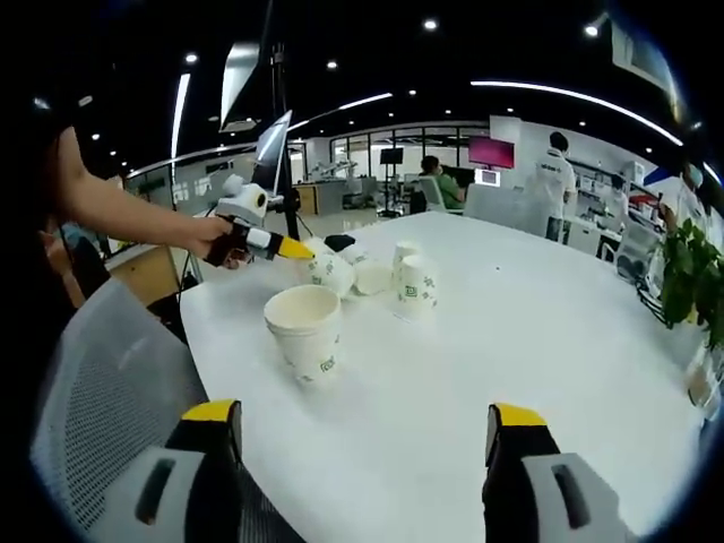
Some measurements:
**Question:** Out of the spot at 502,113 and the spot at 253,289, which one is the farther away?
**Answer:** The spot at 502,113 is deeper.

**Question:** delta depth the spot at 337,404 vs the spot at 335,465? I need it in millimetres.
**Answer:** The spot at 337,404 sits 61 mm further back.

**Question:** Let me know the depth of the spot at 502,421. I need it in millimetres.
**Answer:** It's about 76 mm away.

**Question:** is the spot at 440,233 more distant from the lens than the spot at 441,174
**Answer:** no

**Question:** How much is the distance from the spot at 337,404 to the spot at 502,113? I need it in millimetres.
**Answer:** 5596 mm

